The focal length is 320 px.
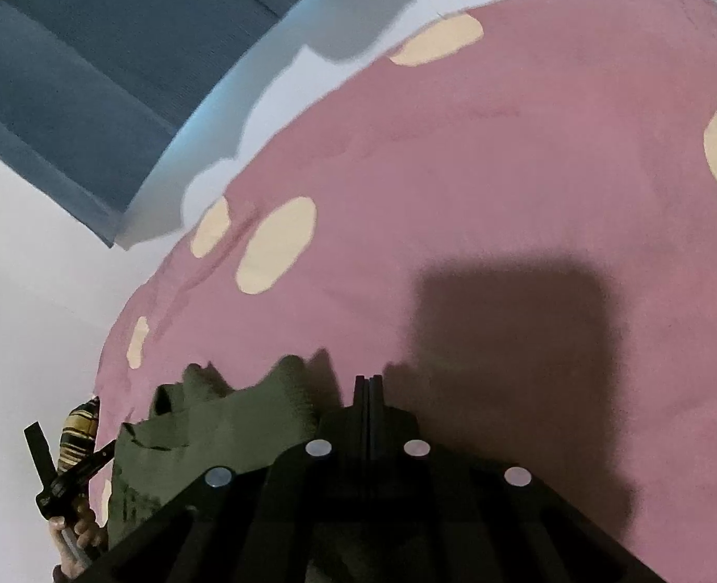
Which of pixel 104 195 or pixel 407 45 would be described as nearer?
pixel 407 45

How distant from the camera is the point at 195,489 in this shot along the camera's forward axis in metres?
0.06

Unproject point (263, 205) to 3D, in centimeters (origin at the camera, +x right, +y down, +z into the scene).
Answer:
(-10.3, -9.4, 33.3)

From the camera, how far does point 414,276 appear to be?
0.553 feet

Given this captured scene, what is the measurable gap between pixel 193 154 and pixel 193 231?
24.4cm

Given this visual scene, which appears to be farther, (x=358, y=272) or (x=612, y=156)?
(x=358, y=272)

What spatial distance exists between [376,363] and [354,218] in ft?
0.36

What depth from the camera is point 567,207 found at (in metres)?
0.13

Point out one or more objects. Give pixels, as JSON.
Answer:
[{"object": "hanging blue cloth", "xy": [83, 72]}]

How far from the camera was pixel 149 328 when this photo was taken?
0.45 metres

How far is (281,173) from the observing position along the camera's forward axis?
338 mm

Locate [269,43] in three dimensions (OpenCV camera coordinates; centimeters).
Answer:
(-16.5, -45.7, 44.8)

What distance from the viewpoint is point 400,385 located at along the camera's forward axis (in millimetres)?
144

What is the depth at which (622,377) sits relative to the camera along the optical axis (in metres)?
0.08

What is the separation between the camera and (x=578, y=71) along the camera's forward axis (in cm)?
14.9

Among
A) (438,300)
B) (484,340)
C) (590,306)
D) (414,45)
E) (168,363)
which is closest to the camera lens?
(590,306)

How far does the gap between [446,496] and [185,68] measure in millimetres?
622

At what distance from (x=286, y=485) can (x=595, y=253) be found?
0.463ft
